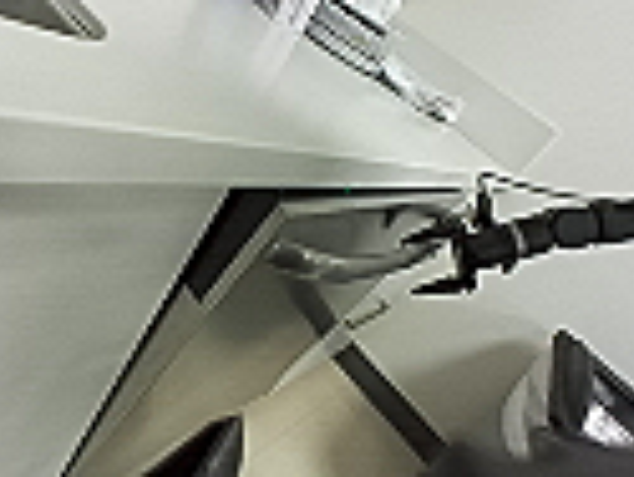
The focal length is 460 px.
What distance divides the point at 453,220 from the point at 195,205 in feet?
1.569

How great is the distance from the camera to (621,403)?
3.953 feet

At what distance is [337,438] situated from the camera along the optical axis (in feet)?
4.538

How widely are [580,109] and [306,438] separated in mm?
1177

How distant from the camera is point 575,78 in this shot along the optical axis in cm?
123.5

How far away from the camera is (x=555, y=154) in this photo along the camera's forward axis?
1.276 metres

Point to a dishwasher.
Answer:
[266, 317]

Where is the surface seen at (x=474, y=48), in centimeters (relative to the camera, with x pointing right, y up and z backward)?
(45.4, 55.1, -133.7)

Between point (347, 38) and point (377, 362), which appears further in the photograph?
point (377, 362)

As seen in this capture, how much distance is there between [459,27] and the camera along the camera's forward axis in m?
1.349

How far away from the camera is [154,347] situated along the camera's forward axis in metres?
0.508

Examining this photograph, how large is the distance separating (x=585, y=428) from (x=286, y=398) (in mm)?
802

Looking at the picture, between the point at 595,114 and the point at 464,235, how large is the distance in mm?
779

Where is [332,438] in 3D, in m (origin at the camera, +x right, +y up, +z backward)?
(0.045, -0.598, -1.373)

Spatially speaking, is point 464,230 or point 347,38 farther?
point 347,38

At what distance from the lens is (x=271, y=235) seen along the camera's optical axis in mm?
448

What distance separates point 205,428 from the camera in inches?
4.39

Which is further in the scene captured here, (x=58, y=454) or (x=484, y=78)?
(x=484, y=78)
